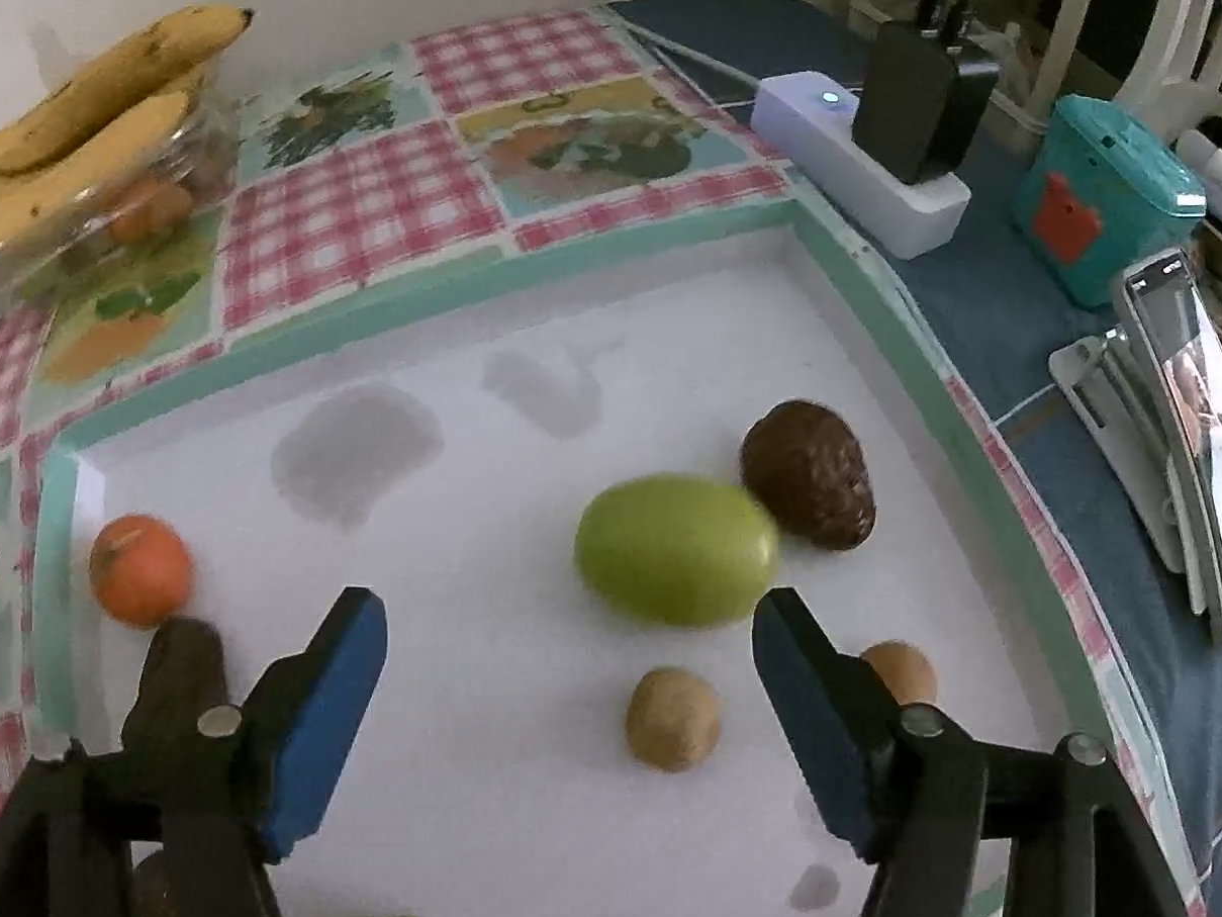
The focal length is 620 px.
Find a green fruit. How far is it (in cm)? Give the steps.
Location: (682, 551)
Edges: (658, 619), (695, 477)
Span in pixels = √((695 - 658)² + (619 - 477)²) = 147 px
True span ≈ 3.6 cm
Distance from the camera = focal length · true span / span in pixels = 620 · 3.6 / 147 = 15.2 cm
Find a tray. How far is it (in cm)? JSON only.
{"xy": [609, 902], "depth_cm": 12.5}
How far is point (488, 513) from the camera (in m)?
0.180
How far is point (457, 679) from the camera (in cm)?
15.7
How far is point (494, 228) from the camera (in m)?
0.234
